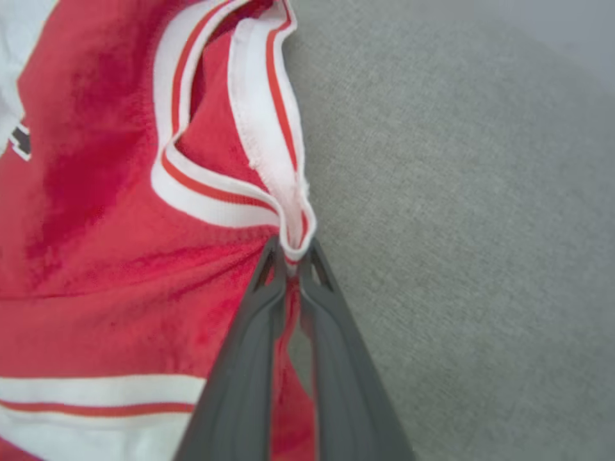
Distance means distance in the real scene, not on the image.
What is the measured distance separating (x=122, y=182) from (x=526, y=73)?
0.868 feet

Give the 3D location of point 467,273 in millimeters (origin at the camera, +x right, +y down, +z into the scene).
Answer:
(85, 23, 171)

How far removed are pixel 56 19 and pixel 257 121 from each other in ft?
0.295

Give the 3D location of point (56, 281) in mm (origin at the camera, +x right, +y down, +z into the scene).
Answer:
(-106, 22, 125)

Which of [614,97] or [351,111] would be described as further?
[614,97]

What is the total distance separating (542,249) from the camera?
0.183m

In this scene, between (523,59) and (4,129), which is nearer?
(4,129)

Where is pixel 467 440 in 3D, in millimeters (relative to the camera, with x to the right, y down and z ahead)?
(78, 102, 154)

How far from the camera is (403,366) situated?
0.155m

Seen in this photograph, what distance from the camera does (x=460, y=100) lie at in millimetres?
200

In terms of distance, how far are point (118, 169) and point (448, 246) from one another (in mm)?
168

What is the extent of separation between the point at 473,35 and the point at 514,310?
18.7 centimetres

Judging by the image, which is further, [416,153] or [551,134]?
[551,134]

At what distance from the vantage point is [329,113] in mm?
181

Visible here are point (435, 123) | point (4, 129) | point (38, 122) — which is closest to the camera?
point (38, 122)

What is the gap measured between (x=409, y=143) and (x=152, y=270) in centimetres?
15.2

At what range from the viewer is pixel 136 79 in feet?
0.434

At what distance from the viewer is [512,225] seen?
18.3 centimetres

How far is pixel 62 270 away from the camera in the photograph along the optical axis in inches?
4.96

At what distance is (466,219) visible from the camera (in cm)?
17.9

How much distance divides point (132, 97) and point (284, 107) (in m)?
0.070

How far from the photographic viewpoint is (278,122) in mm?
119

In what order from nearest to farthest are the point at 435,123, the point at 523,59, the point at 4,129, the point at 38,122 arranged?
the point at 38,122 < the point at 4,129 < the point at 435,123 < the point at 523,59
